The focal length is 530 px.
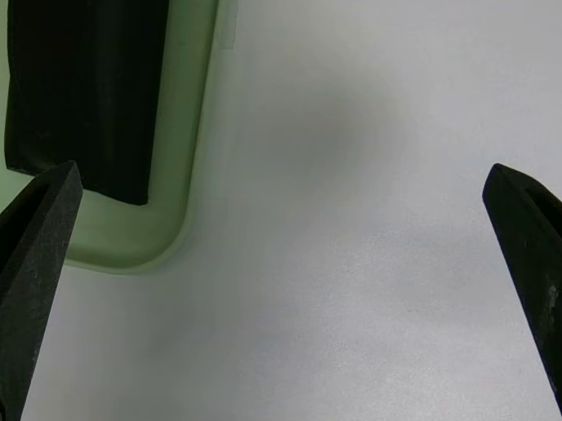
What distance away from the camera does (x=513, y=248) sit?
106 millimetres

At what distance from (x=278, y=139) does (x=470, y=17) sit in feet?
0.32

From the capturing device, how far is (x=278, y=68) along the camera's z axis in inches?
9.42

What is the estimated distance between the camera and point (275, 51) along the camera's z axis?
23.9 cm

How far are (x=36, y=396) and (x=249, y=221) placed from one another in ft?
0.46

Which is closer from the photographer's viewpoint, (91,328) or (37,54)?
(37,54)

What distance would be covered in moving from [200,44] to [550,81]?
15.3 cm

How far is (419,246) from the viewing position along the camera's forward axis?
240 millimetres

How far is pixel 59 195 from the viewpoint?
0.10 metres

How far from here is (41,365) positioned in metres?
0.25

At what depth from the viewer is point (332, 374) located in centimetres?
24.5

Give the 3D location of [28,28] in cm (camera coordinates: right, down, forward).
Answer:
(-10.5, -7.6, 21.1)

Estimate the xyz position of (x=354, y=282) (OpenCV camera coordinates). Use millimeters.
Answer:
(32, 32, 243)

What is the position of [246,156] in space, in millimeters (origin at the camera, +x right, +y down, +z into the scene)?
(-16, -25, 242)

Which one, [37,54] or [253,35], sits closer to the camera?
[37,54]

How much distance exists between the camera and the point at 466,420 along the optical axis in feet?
0.80

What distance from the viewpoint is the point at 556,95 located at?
234 mm

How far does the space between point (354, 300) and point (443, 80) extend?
0.10 meters

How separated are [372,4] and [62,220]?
18.1cm

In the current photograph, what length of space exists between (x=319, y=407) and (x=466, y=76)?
16.2 centimetres
